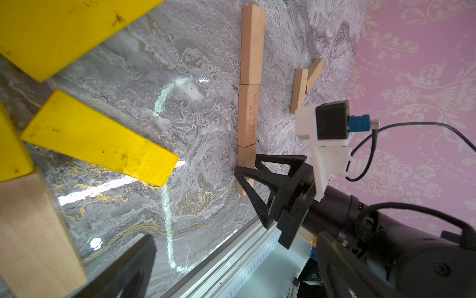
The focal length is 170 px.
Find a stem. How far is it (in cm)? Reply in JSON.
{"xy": [249, 103], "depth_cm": 21.0}
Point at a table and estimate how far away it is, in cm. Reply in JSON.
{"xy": [201, 129], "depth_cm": 18.4}
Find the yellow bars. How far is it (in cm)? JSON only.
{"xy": [103, 144], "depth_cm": 11.1}
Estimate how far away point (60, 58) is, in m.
0.088
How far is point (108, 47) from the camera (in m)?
0.112
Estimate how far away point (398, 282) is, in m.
0.099
